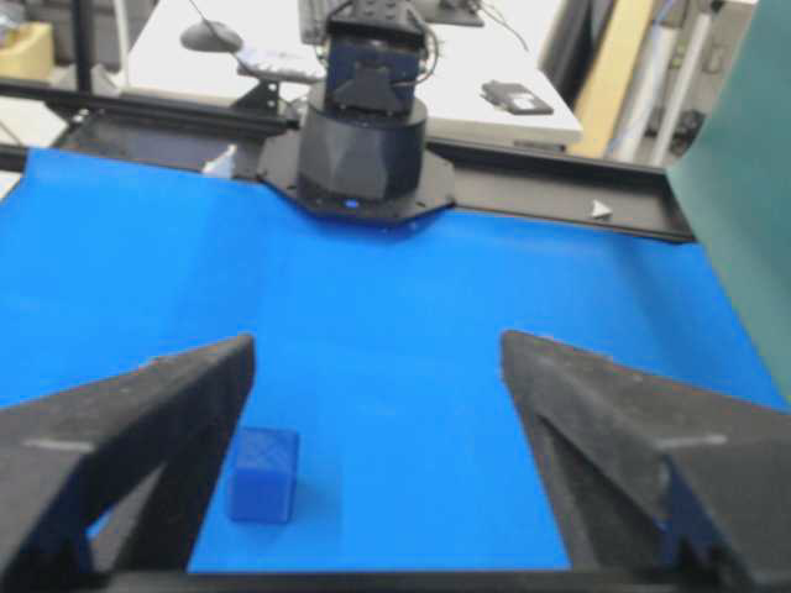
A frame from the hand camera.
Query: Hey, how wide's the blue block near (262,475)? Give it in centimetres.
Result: 3.6 cm
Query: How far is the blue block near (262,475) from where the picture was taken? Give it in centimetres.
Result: 46.5 cm
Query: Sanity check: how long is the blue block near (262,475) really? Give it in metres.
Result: 0.055 m
